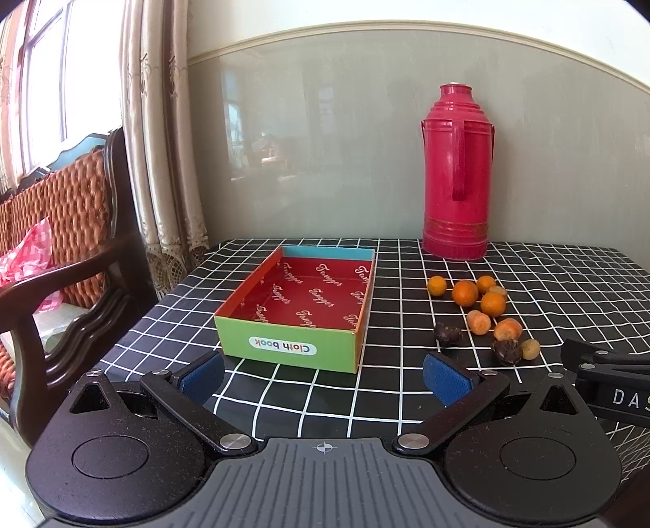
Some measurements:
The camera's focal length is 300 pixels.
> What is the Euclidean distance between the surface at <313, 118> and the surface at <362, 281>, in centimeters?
I'd say 41.6 centimeters.
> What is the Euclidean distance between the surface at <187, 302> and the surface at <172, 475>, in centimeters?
I'd say 47.6 centimeters.
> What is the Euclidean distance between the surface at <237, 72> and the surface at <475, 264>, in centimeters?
I'd say 72.5 centimeters.
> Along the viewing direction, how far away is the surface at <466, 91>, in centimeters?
Roughly 45.8 centimeters.
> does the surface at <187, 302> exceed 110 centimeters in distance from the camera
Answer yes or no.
no
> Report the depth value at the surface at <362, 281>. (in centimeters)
It's 50.8 centimeters away.
